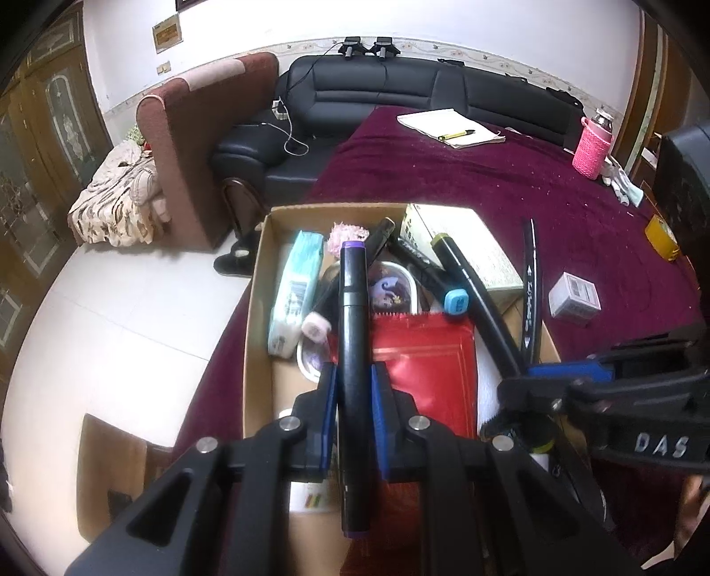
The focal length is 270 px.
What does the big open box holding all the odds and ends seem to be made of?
It looks like it is made of brown cardboard.
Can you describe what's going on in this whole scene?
A black gripper holds a dark marker over an open box filled with markers, a red packet and other small items. The box sits by a table covered in a deep purple cloth, with paper, a pink bottle and a roll of yellow tape on it. Behind it are a black sofa, a reddish-brown armchair and a pale tiled floor.
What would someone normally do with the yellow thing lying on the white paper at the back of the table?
Write or draw
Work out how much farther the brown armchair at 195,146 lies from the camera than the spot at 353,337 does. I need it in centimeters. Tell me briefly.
Around 78.8 cm deeper.
